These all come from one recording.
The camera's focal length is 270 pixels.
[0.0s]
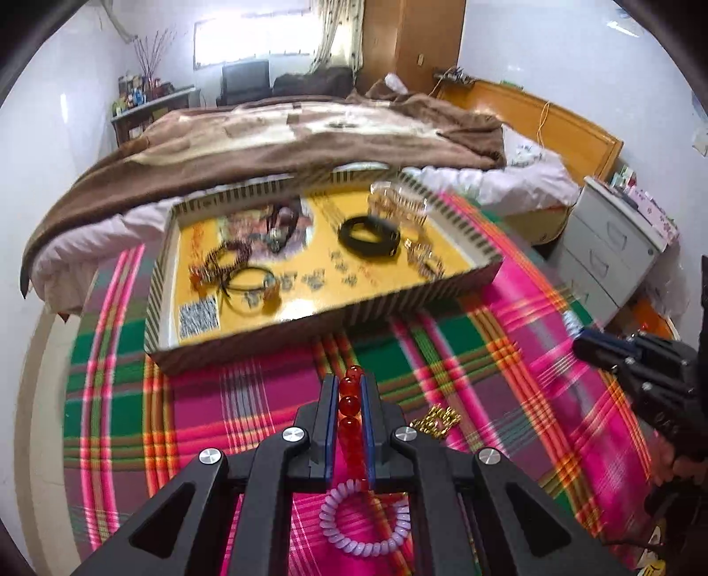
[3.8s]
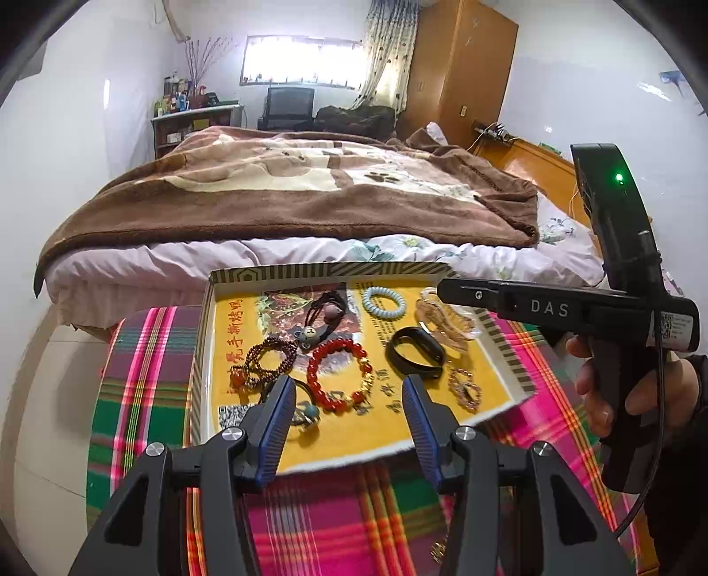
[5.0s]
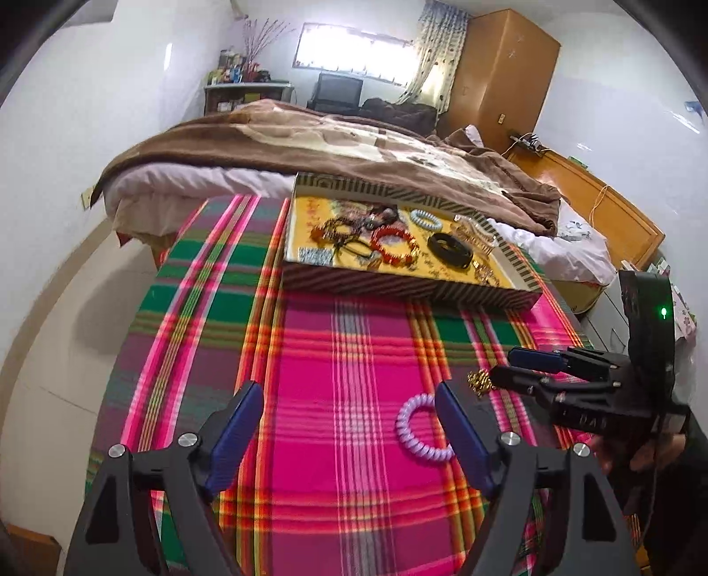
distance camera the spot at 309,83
roughly 74.2 in

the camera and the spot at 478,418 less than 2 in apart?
no

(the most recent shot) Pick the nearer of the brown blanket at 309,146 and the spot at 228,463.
the spot at 228,463

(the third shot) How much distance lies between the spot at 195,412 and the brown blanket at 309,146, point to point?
roughly 33.4 in

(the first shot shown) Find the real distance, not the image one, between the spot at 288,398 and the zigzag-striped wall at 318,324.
roughly 2.2 in

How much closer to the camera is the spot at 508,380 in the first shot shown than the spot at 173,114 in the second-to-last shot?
46.6 in

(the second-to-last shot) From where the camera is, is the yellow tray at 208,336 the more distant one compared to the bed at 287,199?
no

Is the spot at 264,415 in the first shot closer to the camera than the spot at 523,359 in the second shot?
yes

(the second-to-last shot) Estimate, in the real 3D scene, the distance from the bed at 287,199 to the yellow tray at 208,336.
roughly 19.9 in

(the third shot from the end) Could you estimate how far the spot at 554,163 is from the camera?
roughly 31.2 in

